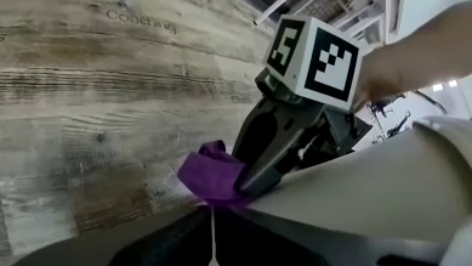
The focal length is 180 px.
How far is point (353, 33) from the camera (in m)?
1.177
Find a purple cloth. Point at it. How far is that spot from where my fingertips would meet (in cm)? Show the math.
Where the fingertips would meet: pixel (224, 200), depth ≈ 11.0 cm
Purple cloth: pixel (209, 173), depth ≈ 19.8 cm
Forward = object depth - fingertip depth = 19.8 - 11.0 = 8.8 cm
Right of the fingertips ≈ -1.1 cm
Down from the fingertips ≈ 1.0 cm
Distance = √(forward² + right² + down²) = √(8.8² + (-1.1)² + 1.0²) = 8.9 cm
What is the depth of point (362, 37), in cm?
222.0
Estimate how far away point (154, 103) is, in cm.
37.6
